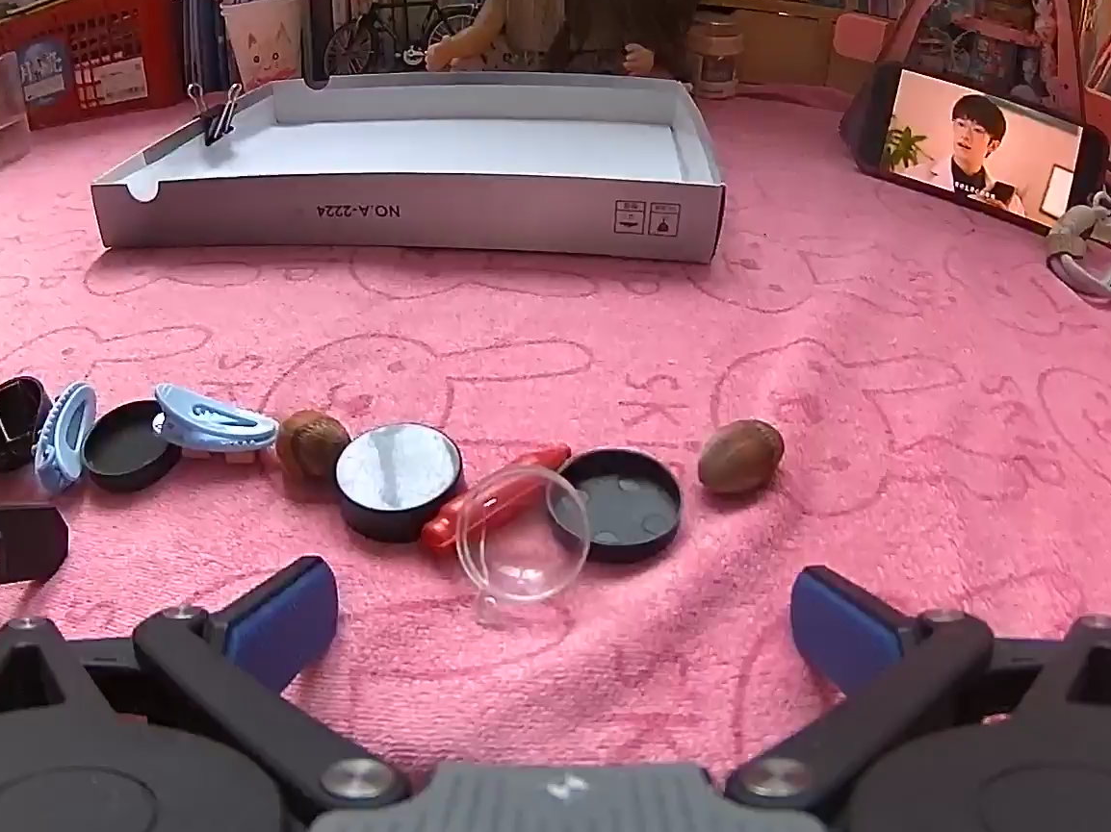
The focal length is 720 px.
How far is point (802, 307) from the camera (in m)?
0.27
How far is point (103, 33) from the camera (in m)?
0.55
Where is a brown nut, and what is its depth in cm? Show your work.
Pixel: (736, 462)
Opposite edges: (699, 457), (782, 457)
Size in pixels = 782 - 699 = 83 px
Real size: about 2.2 cm
Depth = focal length * real size / size in pixels = 720 * 2.2 / 83 = 19.1 cm
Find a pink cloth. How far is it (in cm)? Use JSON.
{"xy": [998, 444], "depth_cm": 20.6}
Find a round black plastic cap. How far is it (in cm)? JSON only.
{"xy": [126, 458], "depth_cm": 18.5}
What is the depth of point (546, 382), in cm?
22.8
